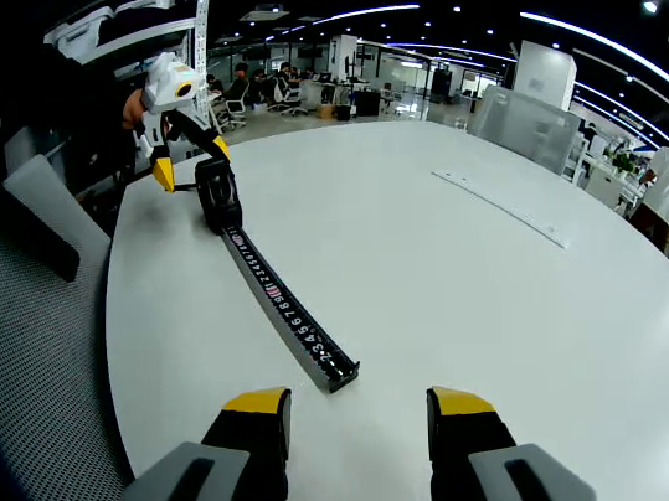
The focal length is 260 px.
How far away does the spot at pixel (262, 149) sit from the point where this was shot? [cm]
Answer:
60.3
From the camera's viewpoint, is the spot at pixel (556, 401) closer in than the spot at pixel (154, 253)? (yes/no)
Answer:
Yes.
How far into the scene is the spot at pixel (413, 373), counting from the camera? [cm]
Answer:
17.7
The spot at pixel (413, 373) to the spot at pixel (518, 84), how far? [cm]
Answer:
543.9
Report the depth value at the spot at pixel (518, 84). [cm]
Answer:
320.0
